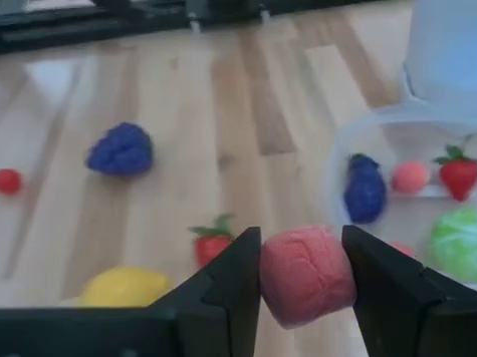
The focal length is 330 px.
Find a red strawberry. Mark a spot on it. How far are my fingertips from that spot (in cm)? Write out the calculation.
Where the fingertips would meet: at (303, 238), depth ≈ 10.9 cm
Red strawberry: at (461, 170), depth ≈ 26.9 cm
Ahead = object depth - fingertip depth = 26.9 - 10.9 = 16.0 cm
Right of the fingertips ≈ 14.7 cm
Down from the fingertips ≈ -2.8 cm
Distance = √(ahead² + right² + down²) = √(16.0² + 14.7² + (-2.8)²) = 21.9 cm
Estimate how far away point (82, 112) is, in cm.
39.5
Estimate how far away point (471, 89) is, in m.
0.299
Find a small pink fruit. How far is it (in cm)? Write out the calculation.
Location: (412, 174)
Opposite edges: (392, 178), (429, 178)
Span in pixels = 429 - 392 = 37 px
Physical span ≈ 3.0 cm
Distance from the camera = focal length · physical span / span in pixels = 330 · 3.0 / 37 = 26.8 cm
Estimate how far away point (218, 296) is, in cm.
6.2
